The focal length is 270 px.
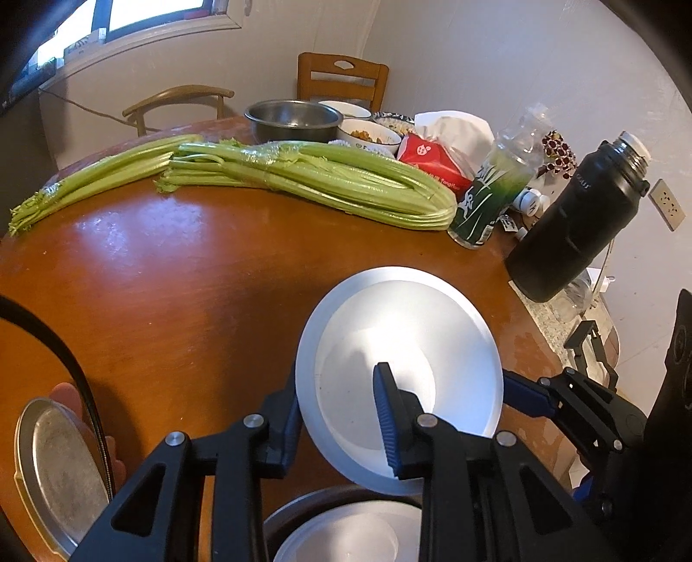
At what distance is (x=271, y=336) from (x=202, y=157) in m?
0.256

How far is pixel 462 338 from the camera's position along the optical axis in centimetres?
13.9

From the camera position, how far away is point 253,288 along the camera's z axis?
0.780ft

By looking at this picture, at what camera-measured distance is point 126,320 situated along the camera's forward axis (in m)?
0.185

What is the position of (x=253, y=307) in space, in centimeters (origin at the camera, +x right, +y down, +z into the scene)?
(-8.0, 0.5, 22.7)

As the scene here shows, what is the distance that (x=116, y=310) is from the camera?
0.186 meters

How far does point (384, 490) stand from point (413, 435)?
2.7 cm

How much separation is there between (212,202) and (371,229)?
0.205 metres

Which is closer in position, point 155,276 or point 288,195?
point 155,276

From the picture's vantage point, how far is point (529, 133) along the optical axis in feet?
0.660

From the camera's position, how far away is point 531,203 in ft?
1.286

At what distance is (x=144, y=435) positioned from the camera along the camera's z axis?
5.59 inches

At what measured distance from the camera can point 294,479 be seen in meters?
0.159

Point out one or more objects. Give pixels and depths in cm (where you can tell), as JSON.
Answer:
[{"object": "white plate", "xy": [402, 381]}, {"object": "steel mixing bowl", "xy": [293, 117], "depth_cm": 38.9}, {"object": "dark ring", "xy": [302, 509]}, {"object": "black flask", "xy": [575, 225]}, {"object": "tabletop", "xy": [172, 276], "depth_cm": 22.2}, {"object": "round metal tray", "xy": [52, 471]}]

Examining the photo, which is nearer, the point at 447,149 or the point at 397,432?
the point at 397,432

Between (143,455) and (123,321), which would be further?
(123,321)

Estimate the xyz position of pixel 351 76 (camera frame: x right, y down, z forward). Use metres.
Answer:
(0.036, -0.986, 0.851)

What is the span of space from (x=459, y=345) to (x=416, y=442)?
83 millimetres
